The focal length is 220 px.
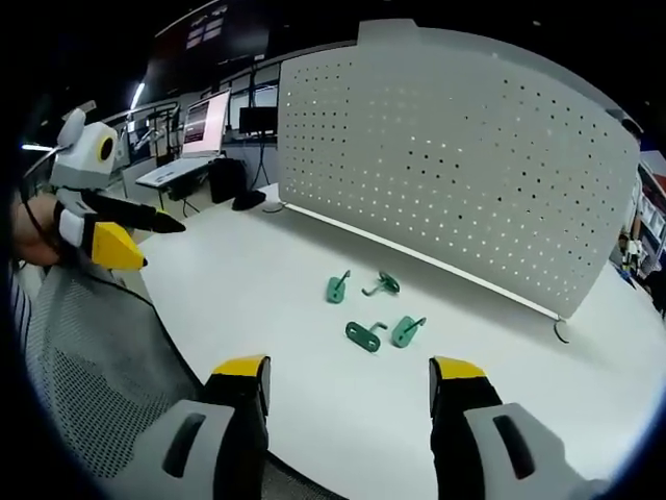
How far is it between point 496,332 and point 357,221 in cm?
32.2

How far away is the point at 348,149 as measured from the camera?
1.215 feet

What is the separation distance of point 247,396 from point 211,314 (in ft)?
0.75

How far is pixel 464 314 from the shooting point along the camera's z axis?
279 millimetres

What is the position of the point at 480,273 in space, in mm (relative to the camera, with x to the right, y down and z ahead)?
(232, 30, 330)

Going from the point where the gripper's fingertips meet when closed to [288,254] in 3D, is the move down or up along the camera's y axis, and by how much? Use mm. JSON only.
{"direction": "up", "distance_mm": 57}

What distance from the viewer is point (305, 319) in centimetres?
26.1

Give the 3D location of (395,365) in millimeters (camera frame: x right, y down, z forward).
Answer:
(54, 119, 215)

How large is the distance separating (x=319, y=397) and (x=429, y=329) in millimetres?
158

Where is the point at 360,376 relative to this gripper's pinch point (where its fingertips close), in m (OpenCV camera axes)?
(0.004, 0.069, 0.075)

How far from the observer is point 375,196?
385mm

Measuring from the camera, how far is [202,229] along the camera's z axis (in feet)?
1.39

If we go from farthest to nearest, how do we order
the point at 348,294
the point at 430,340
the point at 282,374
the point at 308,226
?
1. the point at 308,226
2. the point at 348,294
3. the point at 430,340
4. the point at 282,374

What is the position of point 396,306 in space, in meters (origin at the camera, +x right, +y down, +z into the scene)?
(0.069, 0.069, 0.288)

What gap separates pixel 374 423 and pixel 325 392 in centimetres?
5.7

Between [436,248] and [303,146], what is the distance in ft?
1.11

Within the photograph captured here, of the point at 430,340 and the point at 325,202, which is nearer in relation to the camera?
the point at 430,340

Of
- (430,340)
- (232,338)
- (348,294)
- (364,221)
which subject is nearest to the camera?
(232,338)

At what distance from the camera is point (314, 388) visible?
0.19 metres

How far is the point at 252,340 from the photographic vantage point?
0.740 ft

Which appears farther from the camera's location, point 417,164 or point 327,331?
point 417,164

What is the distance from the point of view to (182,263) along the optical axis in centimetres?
32.3

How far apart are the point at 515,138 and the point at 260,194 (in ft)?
1.95

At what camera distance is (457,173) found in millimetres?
284

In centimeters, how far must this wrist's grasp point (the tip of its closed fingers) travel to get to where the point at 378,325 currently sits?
13.7

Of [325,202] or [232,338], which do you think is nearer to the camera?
[232,338]

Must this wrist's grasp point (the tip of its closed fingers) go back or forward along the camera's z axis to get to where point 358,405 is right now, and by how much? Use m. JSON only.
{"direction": "forward", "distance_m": 0.047}
